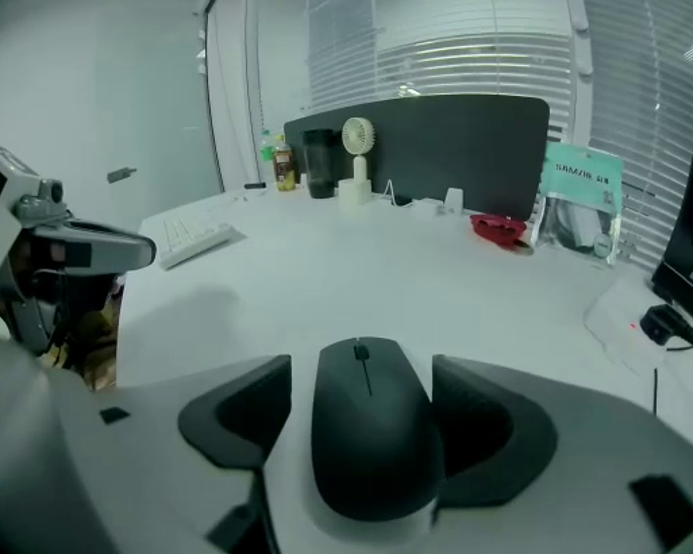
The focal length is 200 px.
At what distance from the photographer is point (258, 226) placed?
39.8 cm

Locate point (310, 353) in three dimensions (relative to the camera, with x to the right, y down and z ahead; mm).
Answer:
(-28, 58, 152)

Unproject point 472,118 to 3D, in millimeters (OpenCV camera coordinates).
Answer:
(237, -296, 279)

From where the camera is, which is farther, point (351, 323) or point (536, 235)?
point (536, 235)

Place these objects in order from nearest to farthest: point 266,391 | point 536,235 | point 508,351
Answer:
point 266,391 < point 508,351 < point 536,235

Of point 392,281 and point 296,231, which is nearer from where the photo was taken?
point 392,281

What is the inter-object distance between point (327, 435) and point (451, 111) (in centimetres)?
49.6

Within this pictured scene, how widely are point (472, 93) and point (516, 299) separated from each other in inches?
14.79

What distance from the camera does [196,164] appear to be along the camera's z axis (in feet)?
4.49

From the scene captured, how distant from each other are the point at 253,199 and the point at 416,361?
701 millimetres

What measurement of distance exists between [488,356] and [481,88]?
0.51 meters

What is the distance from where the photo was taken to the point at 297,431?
0.10 meters

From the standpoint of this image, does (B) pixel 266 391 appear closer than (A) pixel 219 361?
Yes

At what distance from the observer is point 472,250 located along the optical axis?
26.7 cm

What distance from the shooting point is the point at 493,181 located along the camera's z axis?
0.32 metres

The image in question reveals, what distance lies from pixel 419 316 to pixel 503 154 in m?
0.36

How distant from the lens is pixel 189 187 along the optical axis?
1.41 metres

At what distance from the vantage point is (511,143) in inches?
10.16

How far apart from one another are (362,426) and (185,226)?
0.50 metres

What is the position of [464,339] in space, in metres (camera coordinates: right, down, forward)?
(0.094, 0.053, 0.149)

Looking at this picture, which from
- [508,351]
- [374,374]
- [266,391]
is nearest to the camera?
[266,391]

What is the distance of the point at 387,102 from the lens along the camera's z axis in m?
0.37

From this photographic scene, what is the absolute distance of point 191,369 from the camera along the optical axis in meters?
0.14
